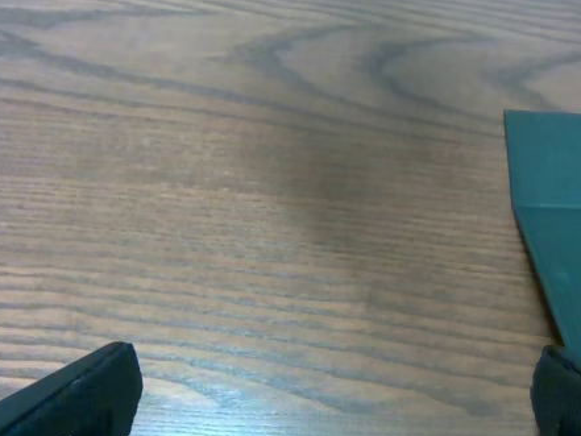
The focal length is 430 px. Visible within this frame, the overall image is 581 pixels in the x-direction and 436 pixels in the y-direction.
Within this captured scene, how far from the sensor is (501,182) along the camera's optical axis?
0.999 feet

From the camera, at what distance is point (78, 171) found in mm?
315

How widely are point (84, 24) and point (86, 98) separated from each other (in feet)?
0.21

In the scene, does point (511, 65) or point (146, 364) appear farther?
point (511, 65)

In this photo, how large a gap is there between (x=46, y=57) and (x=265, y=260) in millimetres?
227

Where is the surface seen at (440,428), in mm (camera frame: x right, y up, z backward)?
(97, -136, -267)

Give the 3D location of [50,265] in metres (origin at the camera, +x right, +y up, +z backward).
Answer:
(-0.158, -0.031, -0.299)

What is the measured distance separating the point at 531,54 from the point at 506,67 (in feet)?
0.09

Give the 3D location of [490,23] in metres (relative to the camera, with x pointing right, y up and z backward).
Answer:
(0.166, 0.162, -0.337)

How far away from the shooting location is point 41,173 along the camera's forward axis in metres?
0.32

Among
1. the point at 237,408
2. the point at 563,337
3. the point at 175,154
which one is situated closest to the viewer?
the point at 563,337

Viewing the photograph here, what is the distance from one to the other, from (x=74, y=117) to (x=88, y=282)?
0.398 feet

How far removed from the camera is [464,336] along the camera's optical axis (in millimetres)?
280

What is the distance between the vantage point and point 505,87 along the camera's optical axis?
12.71 inches

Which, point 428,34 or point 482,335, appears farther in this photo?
point 428,34

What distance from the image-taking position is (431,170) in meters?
0.31

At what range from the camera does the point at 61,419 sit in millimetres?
75

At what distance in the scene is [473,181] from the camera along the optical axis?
305mm

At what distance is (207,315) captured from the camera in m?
0.29

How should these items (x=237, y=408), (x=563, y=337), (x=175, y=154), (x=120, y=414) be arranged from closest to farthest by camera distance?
(x=120, y=414) → (x=563, y=337) → (x=237, y=408) → (x=175, y=154)

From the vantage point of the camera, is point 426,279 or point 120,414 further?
point 426,279

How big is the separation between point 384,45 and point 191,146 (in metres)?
0.17

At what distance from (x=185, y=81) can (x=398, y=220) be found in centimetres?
19.0
